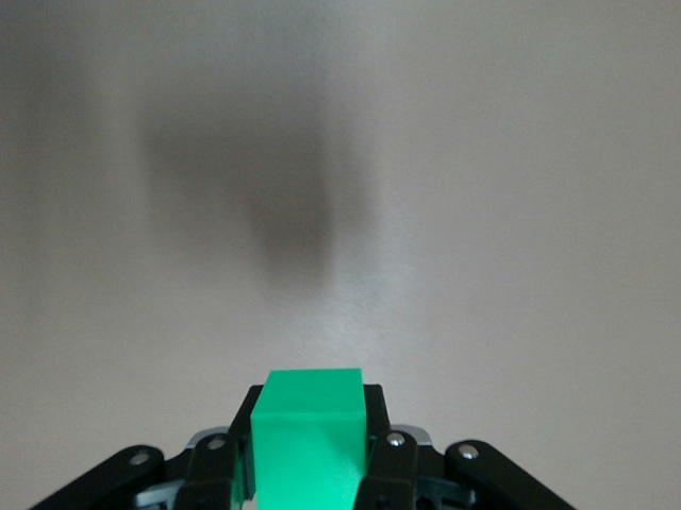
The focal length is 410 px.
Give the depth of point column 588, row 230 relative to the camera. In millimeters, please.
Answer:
279
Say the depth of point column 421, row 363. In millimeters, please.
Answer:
284
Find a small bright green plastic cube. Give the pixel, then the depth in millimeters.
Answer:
column 309, row 434, 122 mm
